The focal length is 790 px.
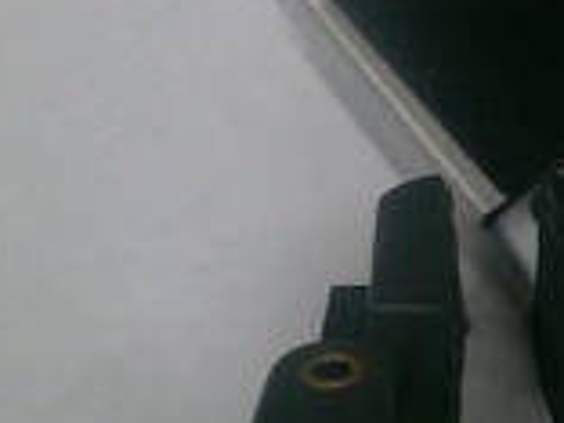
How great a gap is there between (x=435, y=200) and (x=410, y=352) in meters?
0.02

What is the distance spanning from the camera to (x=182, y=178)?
0.417ft

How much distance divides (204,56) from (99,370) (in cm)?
5.2

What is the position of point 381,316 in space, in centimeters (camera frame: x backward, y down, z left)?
(-7.1, 0.9, -0.9)

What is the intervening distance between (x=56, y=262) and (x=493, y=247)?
0.223 ft

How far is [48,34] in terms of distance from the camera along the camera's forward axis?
0.462 feet

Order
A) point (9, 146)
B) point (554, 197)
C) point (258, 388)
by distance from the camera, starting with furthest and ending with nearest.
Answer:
point (9, 146)
point (258, 388)
point (554, 197)

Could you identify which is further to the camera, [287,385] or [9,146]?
[9,146]

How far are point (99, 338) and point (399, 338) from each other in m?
0.06

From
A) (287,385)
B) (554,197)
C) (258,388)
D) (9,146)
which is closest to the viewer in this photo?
(287,385)

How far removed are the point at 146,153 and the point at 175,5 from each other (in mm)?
27

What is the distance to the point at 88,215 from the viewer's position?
5.06 inches

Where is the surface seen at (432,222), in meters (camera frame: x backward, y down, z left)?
(-0.084, 0.001, -0.016)

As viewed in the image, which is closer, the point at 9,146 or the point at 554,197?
the point at 554,197

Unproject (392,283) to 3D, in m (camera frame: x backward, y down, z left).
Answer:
(-0.074, 0.007, -0.011)

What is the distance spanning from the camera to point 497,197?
0.10 m

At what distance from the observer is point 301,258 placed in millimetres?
119

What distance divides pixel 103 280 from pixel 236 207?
0.88 inches

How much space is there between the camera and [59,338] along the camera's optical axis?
123mm

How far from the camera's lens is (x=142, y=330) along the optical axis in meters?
0.12

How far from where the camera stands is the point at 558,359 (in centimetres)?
7.9

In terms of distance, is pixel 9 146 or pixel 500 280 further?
pixel 9 146

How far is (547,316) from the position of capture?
3.26 inches
